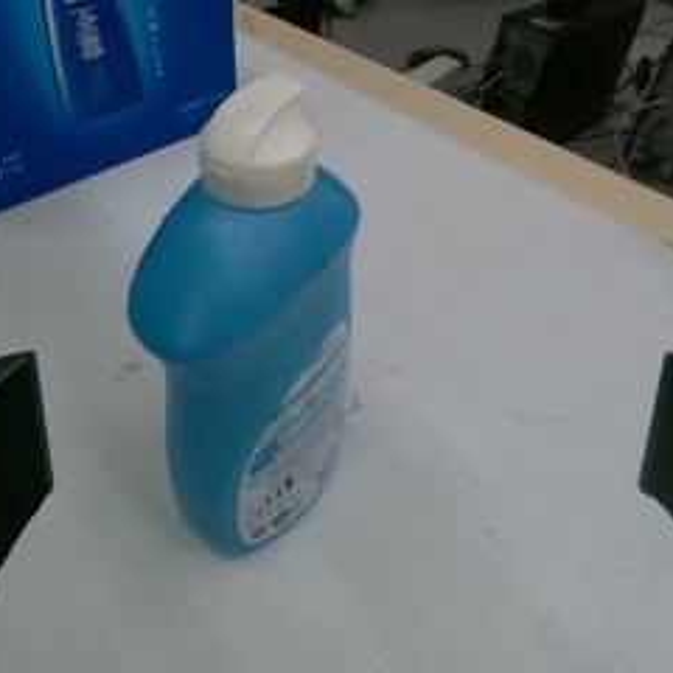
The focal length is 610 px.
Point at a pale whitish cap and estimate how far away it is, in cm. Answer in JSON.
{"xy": [256, 138], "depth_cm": 16.6}
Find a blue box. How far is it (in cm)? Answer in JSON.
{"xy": [46, 88], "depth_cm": 42.5}
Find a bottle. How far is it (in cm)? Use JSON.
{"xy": [242, 284], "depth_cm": 17.2}
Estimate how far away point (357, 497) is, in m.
0.299
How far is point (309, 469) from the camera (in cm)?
26.5
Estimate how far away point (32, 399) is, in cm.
8.9
